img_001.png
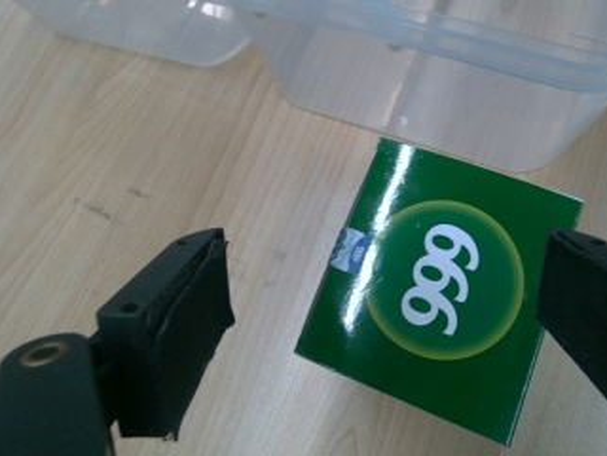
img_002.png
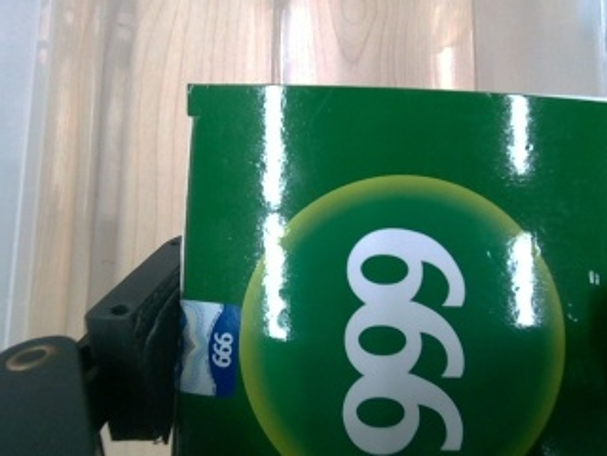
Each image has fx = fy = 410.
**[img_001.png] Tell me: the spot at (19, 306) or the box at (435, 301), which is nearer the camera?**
The box at (435, 301)

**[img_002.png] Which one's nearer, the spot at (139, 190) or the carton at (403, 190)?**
The carton at (403, 190)

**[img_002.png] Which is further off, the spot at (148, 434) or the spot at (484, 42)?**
The spot at (484, 42)

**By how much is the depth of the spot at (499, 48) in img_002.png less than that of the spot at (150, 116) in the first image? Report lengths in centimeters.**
9.1 centimetres

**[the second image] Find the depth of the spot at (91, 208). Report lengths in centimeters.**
19.9 centimetres

